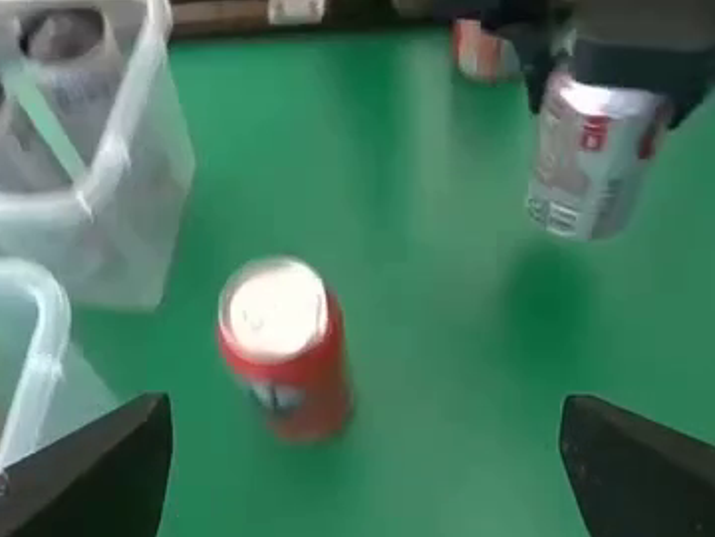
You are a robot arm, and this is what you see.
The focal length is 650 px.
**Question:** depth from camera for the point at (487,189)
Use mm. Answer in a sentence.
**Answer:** Along the camera's viewing axis, the point at (487,189) is 495 mm out.

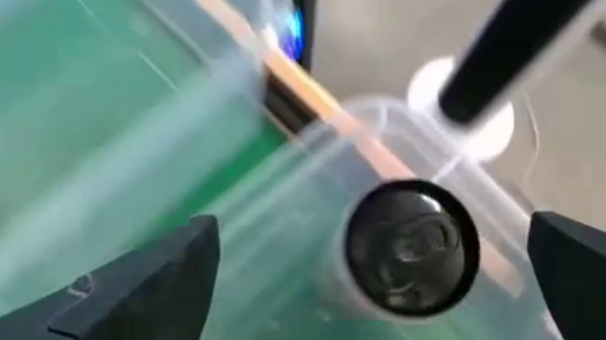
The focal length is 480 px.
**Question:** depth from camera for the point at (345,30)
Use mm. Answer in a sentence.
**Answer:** Along the camera's viewing axis, the point at (345,30) is 1370 mm out.

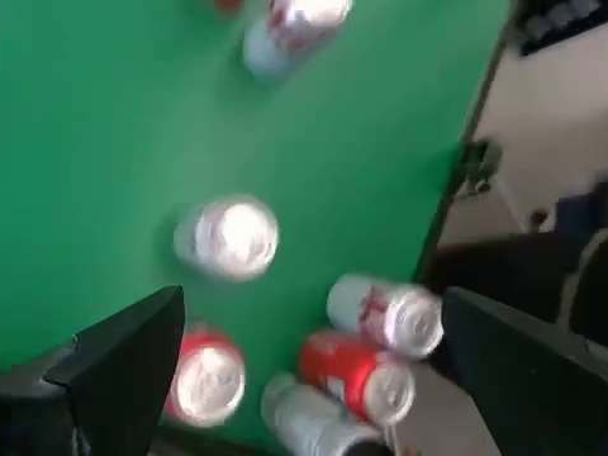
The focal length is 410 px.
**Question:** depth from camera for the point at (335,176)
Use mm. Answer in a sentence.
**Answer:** Along the camera's viewing axis, the point at (335,176) is 470 mm out.

